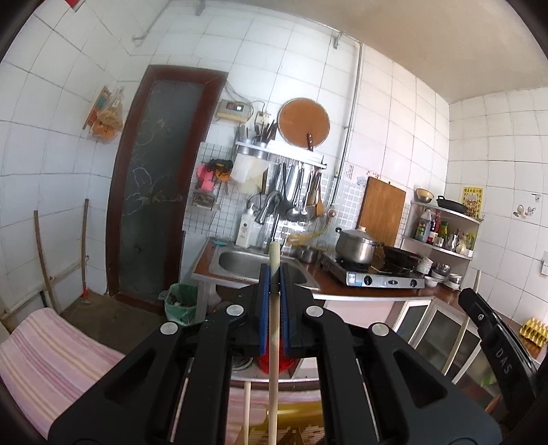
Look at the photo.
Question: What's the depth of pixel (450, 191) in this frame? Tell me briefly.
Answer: The z-distance from the camera to pixel (450, 191) is 1.62 m.

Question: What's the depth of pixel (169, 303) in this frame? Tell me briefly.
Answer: The z-distance from the camera to pixel (169, 303) is 1.08 m.

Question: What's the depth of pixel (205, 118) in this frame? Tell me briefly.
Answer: The z-distance from the camera to pixel (205, 118) is 1.25 m.

